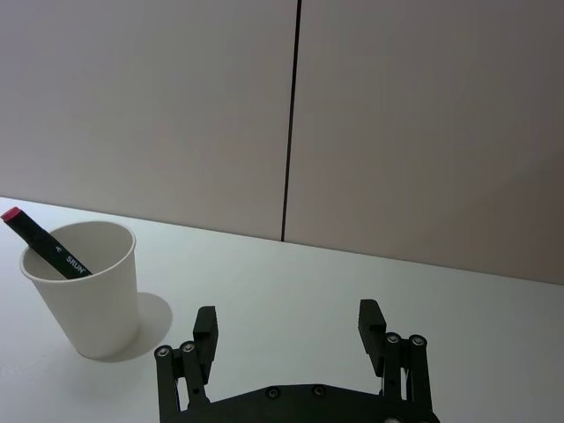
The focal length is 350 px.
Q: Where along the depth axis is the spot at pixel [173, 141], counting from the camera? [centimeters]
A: around 51.0cm
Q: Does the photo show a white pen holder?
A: yep
